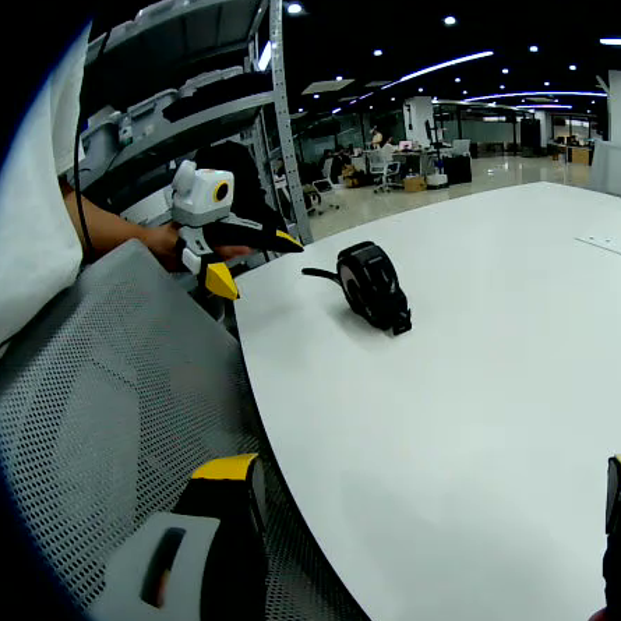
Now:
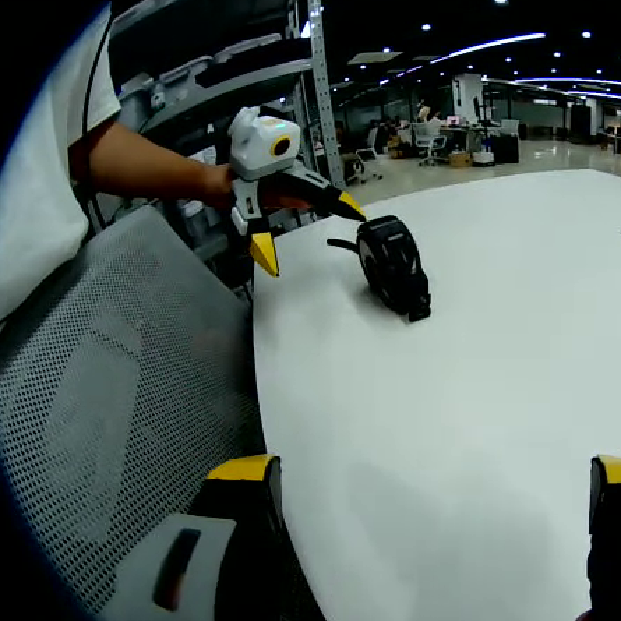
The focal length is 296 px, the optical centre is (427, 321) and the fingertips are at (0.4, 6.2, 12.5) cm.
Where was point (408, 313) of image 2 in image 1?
[391, 328]
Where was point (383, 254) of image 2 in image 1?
[365, 276]
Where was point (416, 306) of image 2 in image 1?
[397, 321]
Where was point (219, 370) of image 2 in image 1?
[218, 398]
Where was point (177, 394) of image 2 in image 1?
[181, 425]
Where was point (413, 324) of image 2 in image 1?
[397, 337]
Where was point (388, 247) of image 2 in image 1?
[369, 270]
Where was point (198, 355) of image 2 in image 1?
[196, 385]
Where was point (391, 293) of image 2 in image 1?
[374, 311]
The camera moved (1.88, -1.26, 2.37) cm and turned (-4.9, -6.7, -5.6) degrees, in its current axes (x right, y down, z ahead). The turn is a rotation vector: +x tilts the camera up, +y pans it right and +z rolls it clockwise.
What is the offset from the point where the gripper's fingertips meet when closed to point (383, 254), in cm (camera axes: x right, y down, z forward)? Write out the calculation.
In image 1: (365, 276)
Lens distortion: small
With the camera's turn undone = (365, 276) rotated by (4.9, 6.7, 5.6) degrees = (406, 246)
Parallax in x = 406 - 383 = 23 px
Pixels from centre = 406 - 427 = -21 px
Depth = (focal length × move right - pixels from centre × move ahead) / parallax = (296 × 1.88 - (-21) × 2.37) / 23 = (556.48 - (-49.77)) / 23 = 606.25 / 23 = 26.4 cm
Right of the camera ≈ -4.0 cm
Down from the camera ≈ -6.1 cm
From the fingertips = (right, down, depth) - fingertips = (-4.0, -6.1, 26.4) - (0.4, 6.2, 12.5) = (-4.4, -12.3, 13.9) cm
Would the fingertips close on that exact spot? no
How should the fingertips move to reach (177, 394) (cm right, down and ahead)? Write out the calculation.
In image 1: (181, 425)
Lens distortion: too large to triangulate
Estimated depth ≈ 16.3 cm
Right of the camera ≈ -19.3 cm
Down from the camera ≈ 5.6 cm
From the fingertips = (right, down, depth) - fingertips = (-19.3, 5.6, 16.3) - (0.4, 6.2, 12.5) = (-19.7, -0.6, 3.8) cm
Would the fingertips close on that exact spot? no
